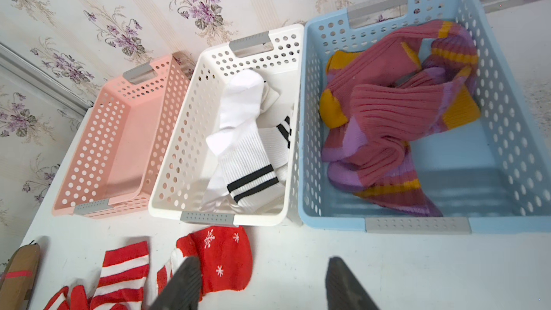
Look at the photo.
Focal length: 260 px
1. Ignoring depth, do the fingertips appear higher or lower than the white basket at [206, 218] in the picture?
In the picture, the fingertips appear lower than the white basket at [206, 218].
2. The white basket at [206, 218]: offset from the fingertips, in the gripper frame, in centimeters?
Move the gripper 6.4 centimeters to the left, 15.0 centimeters down and 17.2 centimeters forward.
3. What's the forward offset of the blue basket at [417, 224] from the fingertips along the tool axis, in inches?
Around 4.1 inches to go.
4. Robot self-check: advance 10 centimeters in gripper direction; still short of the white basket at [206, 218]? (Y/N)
Y
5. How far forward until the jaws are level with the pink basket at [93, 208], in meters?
Estimated 0.253 meters.
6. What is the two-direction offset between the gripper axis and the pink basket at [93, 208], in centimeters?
The alignment correction needed for the pink basket at [93, 208] in gripper coordinates is 26.8 centimeters to the left and 21.4 centimeters down.
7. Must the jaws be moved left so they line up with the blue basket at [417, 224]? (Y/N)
N
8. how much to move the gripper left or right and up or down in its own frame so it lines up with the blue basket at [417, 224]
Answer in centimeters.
The alignment correction needed for the blue basket at [417, 224] in the gripper's own frame is 13.6 centimeters to the right and 8.6 centimeters down.
